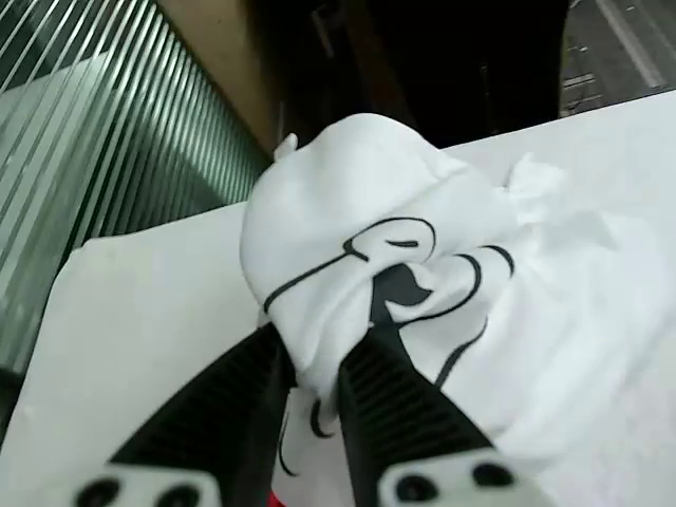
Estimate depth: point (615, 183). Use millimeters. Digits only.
438
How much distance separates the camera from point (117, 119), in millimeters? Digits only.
837
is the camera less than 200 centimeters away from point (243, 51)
yes
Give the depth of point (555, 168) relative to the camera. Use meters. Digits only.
0.463
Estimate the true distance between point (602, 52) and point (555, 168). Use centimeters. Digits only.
133.3
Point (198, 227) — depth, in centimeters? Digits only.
59.0
